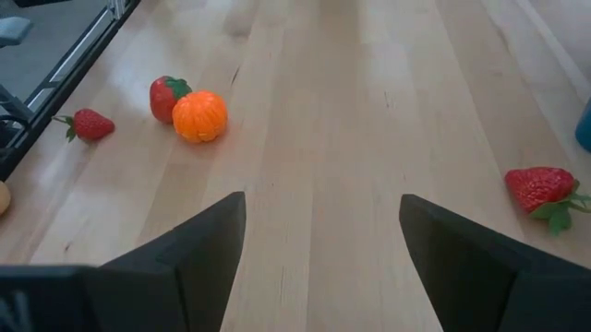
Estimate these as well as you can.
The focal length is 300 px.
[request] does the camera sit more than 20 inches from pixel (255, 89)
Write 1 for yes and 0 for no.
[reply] 0
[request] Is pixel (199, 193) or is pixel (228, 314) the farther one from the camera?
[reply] Pixel (199, 193)
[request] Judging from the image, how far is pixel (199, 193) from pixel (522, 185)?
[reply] About 9.7 inches
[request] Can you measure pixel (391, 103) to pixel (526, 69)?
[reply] About 5.2 inches
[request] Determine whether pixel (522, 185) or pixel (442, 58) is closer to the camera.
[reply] Pixel (522, 185)
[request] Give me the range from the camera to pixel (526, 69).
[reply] About 11.1 inches
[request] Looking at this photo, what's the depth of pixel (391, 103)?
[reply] About 11.4 inches
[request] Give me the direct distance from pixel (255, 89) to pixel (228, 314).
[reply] About 9.0 inches
